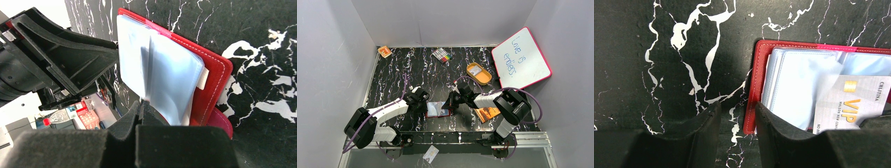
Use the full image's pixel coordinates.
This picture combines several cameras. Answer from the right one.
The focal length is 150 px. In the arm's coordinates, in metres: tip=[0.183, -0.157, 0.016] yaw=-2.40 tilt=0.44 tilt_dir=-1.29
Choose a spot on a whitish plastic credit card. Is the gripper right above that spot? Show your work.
Whitish plastic credit card: at (855, 101)
Going straight down, the gripper lands at: (736, 101)
Offset right in the picture ≈ 0.107 m
Offset up in the picture ≈ 0.006 m
Picture right, in the arm's axes = (cos(yaw), sin(yaw)) = (cos(-2.40), sin(-2.40)) = (-0.737, -0.675)
Picture up, in the arm's axes = (-sin(yaw), cos(yaw)) = (0.675, -0.737)
Move = offset right × picture right + offset up × picture up = 0.107 × (-0.737, -0.675) + 0.006 × (0.675, -0.737) = (-0.075, -0.077) m
Target = tip + move = (0.183, -0.157) + (-0.075, -0.077) = (0.108, -0.234) m
Distance to move = √((-0.075)² + (-0.077)²) = 0.107 m
Lined up (within 0.02 m)? 0.107 ≥ 0.02, so no
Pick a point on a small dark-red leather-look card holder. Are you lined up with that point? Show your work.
Small dark-red leather-look card holder: at (758, 70)
Going straight down, the gripper lands at: (736, 101)
Offset right in the picture ≈ 0.019 m
Offset up in the picture ≈ 0.034 m
Picture right, in the arm's axes = (cos(yaw), sin(yaw)) = (cos(-2.40), sin(-2.40)) = (-0.737, -0.675)
Picture up, in the arm's axes = (-sin(yaw), cos(yaw)) = (0.675, -0.737)
Move = offset right × picture right + offset up × picture up = 0.019 × (-0.737, -0.675) + 0.034 × (0.675, -0.737) = (0.009, -0.038) m
Target = tip + move = (0.183, -0.157) + (0.009, -0.038) = (0.192, -0.195) m
Distance to move = √(0.009² + (-0.038)²) = 0.039 m
Lined up (within 0.02 m)? 0.039 ≥ 0.02, so no
